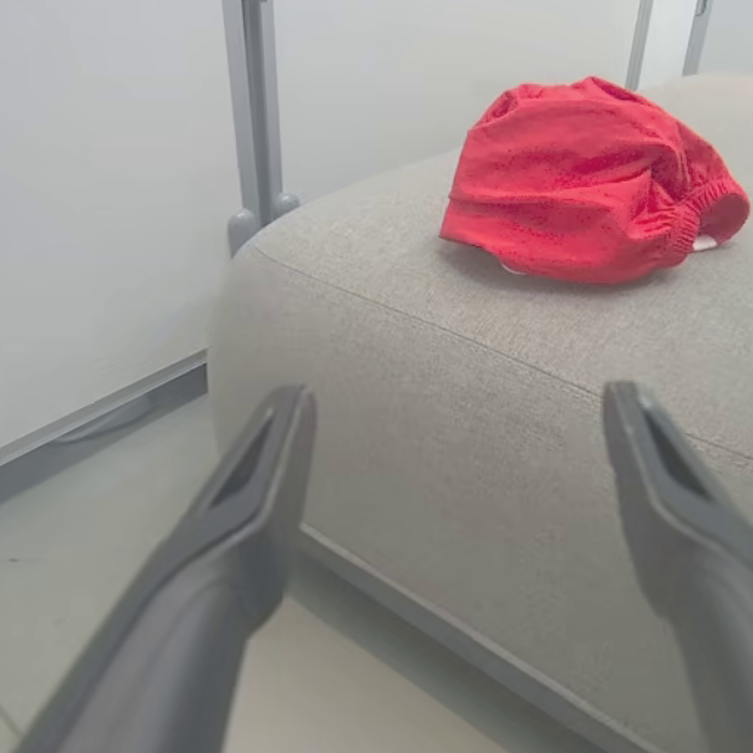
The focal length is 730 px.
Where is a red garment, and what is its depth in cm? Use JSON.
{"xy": [593, 186], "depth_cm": 44.7}
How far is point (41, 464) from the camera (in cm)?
80.2
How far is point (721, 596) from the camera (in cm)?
6.5
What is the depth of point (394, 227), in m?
0.55
